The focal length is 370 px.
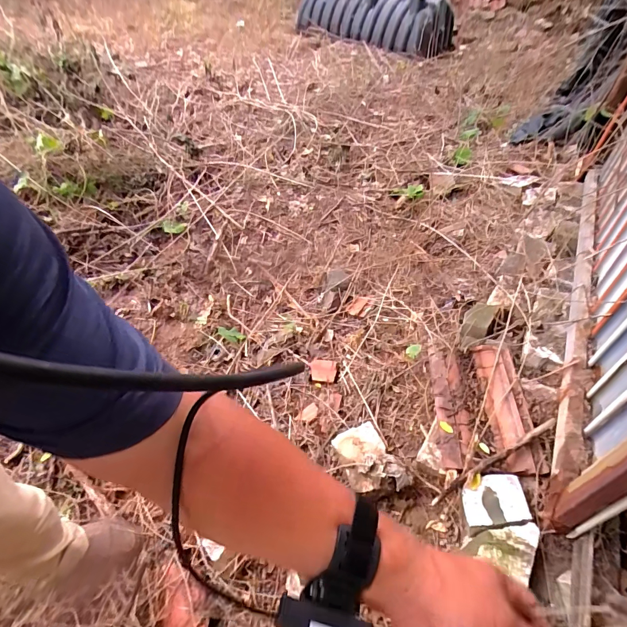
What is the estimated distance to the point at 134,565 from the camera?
35.09 inches

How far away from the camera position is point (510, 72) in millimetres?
2270

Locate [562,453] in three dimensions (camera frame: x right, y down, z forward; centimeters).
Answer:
(48.9, 27.5, 73.0)

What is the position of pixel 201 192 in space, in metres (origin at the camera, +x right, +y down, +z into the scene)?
(-0.562, -0.611, 1.867)

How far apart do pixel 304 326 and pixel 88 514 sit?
826mm

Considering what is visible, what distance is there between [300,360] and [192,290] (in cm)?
55.5

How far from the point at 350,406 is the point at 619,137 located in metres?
1.344

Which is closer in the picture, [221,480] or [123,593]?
[221,480]

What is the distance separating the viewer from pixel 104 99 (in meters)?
2.296

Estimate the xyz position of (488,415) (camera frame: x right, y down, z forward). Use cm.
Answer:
(41.8, 24.4, 88.8)

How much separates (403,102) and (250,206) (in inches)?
58.04

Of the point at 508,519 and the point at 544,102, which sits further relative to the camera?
the point at 544,102

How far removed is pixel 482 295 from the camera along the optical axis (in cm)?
120.6

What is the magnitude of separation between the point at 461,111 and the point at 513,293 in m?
1.461

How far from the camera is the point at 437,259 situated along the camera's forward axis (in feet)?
4.710

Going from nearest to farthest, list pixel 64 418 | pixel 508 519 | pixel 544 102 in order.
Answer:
pixel 64 418, pixel 508 519, pixel 544 102

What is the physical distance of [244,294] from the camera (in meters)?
1.506

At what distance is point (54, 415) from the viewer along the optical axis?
0.210 metres

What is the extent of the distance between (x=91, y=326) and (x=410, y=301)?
1.219 m

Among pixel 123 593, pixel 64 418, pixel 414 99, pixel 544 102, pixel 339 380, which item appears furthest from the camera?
pixel 414 99

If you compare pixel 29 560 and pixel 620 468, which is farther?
pixel 29 560

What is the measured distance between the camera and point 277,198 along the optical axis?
189.9cm

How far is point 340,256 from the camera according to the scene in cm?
161.8
